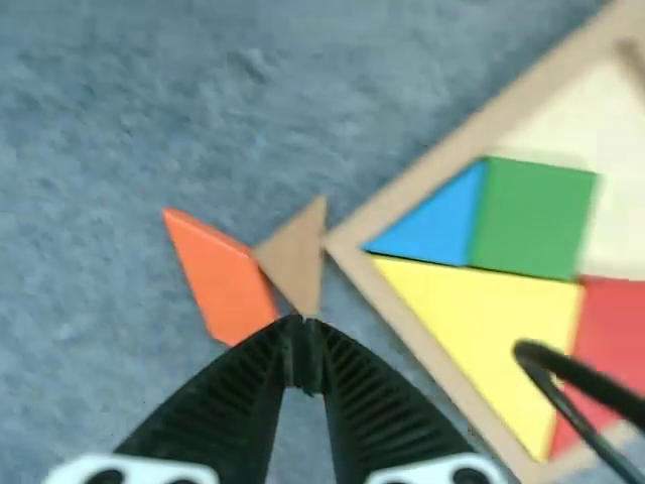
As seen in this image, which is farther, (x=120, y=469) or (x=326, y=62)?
(x=326, y=62)

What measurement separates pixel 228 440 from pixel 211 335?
101mm

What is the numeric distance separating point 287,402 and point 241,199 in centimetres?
8.4

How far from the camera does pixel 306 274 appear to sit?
0.158 meters

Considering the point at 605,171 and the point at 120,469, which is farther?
the point at 605,171

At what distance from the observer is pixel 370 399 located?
0.094 metres

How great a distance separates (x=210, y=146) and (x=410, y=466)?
123mm

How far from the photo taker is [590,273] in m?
0.155

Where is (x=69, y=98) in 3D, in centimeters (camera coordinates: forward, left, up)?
(16.0, 9.4, 5.1)

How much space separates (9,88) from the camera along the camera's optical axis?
0.529 ft

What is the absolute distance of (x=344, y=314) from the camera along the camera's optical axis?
17.1cm

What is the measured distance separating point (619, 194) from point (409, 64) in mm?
80

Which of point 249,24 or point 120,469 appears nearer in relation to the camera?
point 120,469

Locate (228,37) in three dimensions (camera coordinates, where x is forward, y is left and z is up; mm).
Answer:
(148, 35, 67)

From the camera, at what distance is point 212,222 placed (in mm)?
167

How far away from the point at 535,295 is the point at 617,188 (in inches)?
1.69

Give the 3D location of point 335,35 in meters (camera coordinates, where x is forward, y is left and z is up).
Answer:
(0.145, 0.000, 0.066)

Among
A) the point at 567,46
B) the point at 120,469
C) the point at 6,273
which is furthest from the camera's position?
the point at 6,273

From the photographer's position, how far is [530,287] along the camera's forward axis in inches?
5.99

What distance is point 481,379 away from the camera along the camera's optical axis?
0.165 metres

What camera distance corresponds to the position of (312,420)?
184mm

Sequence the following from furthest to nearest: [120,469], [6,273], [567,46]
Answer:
1. [6,273]
2. [567,46]
3. [120,469]

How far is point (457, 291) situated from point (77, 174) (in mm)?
143
